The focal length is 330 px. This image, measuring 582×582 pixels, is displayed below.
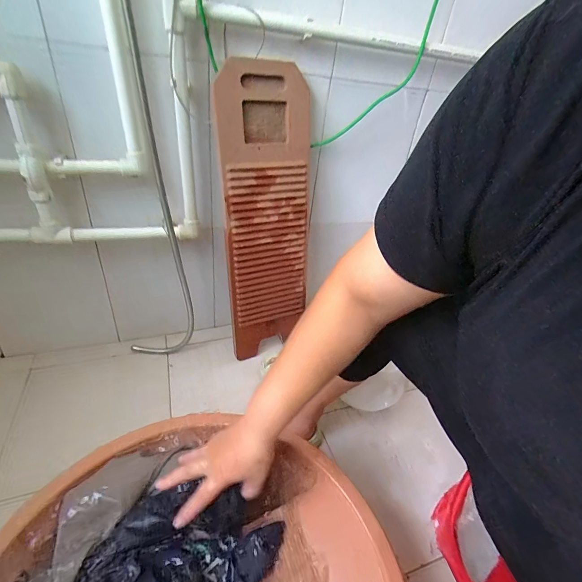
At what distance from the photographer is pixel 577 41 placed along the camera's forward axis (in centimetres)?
22.5

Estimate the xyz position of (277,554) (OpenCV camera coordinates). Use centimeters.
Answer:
(-1.8, 33.9, 42.5)

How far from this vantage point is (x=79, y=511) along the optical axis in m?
0.43

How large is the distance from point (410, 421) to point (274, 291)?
0.42 metres

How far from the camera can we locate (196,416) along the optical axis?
0.55 m

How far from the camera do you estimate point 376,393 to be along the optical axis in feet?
2.46

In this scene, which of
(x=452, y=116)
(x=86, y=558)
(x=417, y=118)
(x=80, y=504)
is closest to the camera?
(x=452, y=116)

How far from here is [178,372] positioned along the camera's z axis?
0.82 meters

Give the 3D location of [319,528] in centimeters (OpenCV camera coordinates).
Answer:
(3.8, 31.9, 44.3)

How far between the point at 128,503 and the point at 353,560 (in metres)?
0.30

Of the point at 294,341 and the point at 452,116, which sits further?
the point at 294,341

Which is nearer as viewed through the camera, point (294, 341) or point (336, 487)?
point (294, 341)

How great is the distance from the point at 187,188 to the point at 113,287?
0.963 feet

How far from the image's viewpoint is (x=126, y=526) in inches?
16.73

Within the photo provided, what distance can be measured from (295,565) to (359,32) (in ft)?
2.91

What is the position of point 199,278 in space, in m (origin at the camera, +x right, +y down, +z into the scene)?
(-0.246, -0.033, 0.884)

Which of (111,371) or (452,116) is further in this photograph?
(111,371)

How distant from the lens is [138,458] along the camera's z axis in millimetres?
486

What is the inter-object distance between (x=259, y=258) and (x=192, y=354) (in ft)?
1.07

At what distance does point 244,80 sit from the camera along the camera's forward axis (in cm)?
60.3

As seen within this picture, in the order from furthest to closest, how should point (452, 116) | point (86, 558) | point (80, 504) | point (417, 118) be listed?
point (417, 118) → point (80, 504) → point (86, 558) → point (452, 116)

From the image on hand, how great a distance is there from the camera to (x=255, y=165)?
2.179 ft

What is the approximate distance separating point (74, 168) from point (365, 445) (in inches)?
30.80
